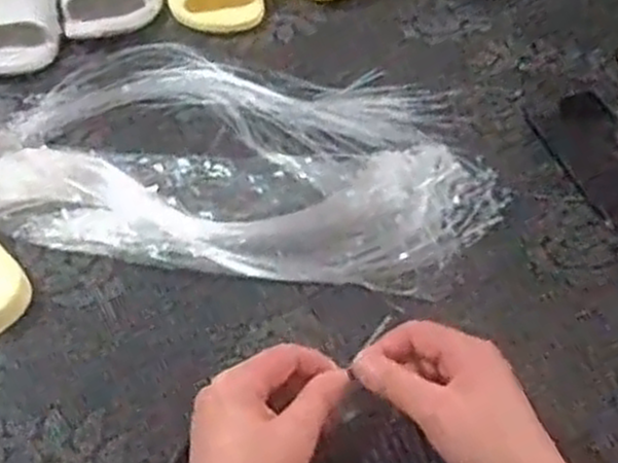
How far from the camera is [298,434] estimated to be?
469mm

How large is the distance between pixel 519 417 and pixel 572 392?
0.144 m

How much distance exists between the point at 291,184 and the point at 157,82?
198mm

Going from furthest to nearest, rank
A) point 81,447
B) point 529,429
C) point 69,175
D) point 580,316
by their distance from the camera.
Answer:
point 69,175 > point 580,316 > point 81,447 > point 529,429

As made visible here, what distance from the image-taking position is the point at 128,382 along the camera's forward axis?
1.964 feet

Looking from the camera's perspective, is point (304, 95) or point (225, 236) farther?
point (304, 95)

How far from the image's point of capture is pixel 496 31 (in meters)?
0.871

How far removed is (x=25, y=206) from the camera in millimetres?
720

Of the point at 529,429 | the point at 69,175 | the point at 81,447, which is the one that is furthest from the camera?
the point at 69,175

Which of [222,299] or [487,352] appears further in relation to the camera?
[222,299]

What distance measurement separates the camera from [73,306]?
0.650 metres

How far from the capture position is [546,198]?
704 millimetres

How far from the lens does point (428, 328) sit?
1.668 ft

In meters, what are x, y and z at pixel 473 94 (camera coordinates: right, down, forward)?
(0.159, -0.134, 0.812)

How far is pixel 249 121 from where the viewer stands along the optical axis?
0.784 m

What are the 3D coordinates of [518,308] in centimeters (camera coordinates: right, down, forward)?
(15.6, 5.6, 63.8)

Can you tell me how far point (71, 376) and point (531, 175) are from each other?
41.1 centimetres

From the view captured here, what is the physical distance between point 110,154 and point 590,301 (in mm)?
429

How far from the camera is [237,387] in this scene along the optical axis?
468 mm

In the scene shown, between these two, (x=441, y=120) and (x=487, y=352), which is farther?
(x=441, y=120)

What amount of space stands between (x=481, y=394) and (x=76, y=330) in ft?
1.060

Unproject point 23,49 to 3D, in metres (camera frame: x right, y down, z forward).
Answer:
(-0.312, -0.198, 0.870)

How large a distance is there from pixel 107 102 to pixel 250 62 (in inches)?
6.19
